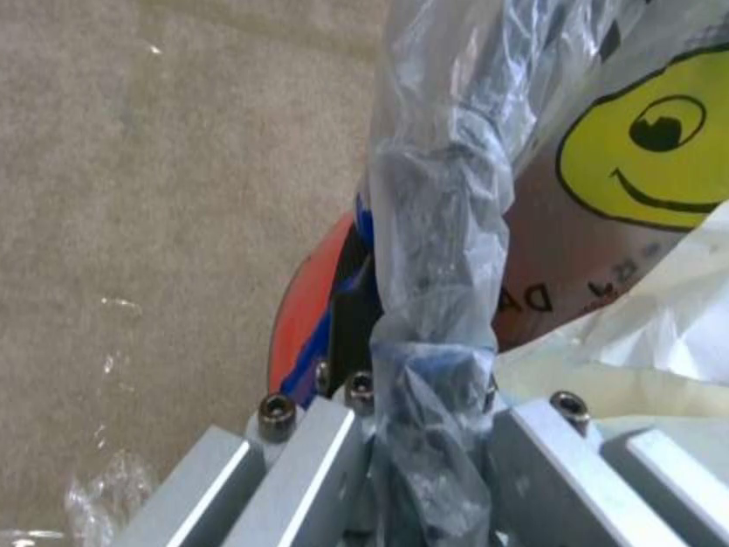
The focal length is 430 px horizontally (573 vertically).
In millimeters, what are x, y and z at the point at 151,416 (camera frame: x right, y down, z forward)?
(-211, 106, 412)

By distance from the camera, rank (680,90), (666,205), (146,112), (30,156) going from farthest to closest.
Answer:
(146,112) > (30,156) > (666,205) > (680,90)

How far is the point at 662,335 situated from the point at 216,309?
427 millimetres

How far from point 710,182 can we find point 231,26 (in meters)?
0.683

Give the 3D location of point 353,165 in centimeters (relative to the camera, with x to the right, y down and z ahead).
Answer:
(-1.8, -12.4, 65.4)

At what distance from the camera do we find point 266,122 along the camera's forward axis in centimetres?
62.9

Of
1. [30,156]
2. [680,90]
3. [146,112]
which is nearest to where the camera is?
[680,90]

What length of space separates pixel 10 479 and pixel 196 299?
20.2 cm

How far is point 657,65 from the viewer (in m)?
0.153

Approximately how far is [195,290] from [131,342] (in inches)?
3.10

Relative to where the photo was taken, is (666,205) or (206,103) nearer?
(666,205)

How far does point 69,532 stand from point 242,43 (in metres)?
0.558

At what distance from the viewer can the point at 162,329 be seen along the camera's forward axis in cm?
45.1

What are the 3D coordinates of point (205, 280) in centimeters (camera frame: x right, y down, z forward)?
(-18.6, 0.6, 49.2)

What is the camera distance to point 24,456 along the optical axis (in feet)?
1.190

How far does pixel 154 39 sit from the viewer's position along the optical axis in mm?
621

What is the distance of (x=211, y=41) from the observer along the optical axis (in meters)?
0.661

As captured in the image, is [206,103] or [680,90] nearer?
[680,90]

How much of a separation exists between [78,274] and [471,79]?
1.565 feet

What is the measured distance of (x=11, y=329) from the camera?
0.401 metres

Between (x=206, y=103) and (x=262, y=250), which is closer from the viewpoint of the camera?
(x=262, y=250)

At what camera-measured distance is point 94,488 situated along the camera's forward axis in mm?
365

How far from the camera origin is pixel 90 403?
39.8cm
